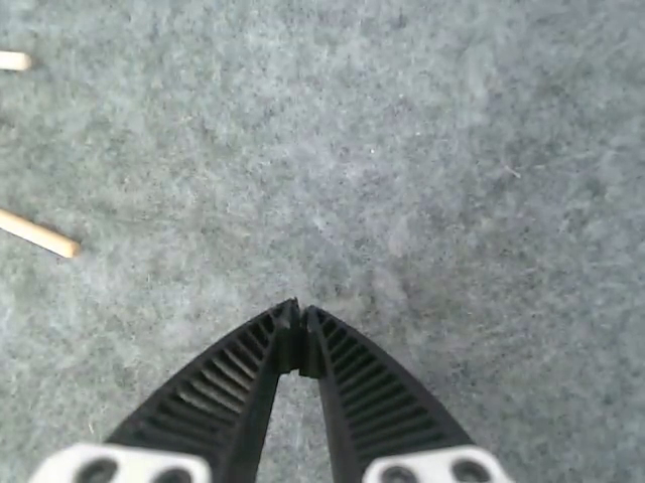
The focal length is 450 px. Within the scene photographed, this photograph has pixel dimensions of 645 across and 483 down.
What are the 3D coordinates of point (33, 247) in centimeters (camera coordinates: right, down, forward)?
(-9.7, 0.1, 14.8)

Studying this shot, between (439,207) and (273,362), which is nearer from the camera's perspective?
(273,362)

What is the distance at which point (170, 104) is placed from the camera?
0.148m

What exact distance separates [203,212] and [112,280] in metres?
0.036

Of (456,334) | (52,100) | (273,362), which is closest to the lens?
(273,362)

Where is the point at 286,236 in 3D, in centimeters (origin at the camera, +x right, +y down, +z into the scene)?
(-1.4, -0.2, 13.8)

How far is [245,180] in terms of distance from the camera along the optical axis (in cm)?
14.2

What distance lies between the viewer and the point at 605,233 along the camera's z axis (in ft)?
0.420

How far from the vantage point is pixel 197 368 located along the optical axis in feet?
0.320

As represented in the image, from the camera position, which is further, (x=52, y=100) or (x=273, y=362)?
(x=52, y=100)

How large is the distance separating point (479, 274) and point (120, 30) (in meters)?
0.141

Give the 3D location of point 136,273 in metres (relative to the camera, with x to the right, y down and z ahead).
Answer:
(-0.061, 0.010, 0.143)

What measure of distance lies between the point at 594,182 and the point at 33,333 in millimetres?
176

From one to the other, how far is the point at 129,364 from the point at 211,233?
47 mm

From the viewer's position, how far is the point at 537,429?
125 mm

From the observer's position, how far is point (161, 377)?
13.8 cm

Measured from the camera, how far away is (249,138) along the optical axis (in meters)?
0.144

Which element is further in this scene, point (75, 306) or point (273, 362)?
point (75, 306)

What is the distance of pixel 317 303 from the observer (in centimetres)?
13.5

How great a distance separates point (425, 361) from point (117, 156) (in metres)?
0.116

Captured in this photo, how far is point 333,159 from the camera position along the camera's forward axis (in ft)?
0.459

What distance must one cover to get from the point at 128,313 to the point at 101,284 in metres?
0.013

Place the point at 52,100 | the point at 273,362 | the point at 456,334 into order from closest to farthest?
the point at 273,362 < the point at 456,334 < the point at 52,100
